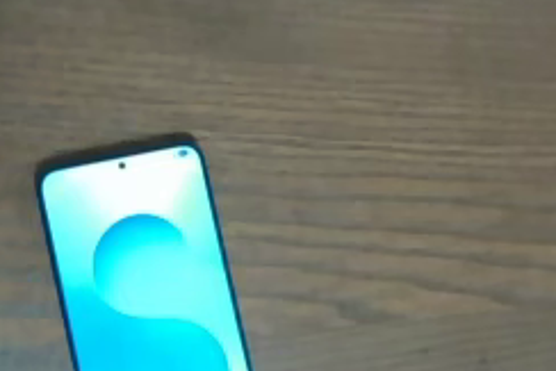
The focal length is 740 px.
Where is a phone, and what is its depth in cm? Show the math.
Pixel: (128, 212)
Endpoints: (70, 347), (237, 310)
Apparent size = √((237 − 70)² + (347 − 310)²) = 171 px
Physical size ≈ 7.3 cm
Distance from the camera = focal length × physical size ÷ apparent size = 740 × 7.3 ÷ 171 = 31.6 cm
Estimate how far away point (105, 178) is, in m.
0.32
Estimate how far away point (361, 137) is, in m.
0.39
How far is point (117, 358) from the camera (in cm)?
31.5
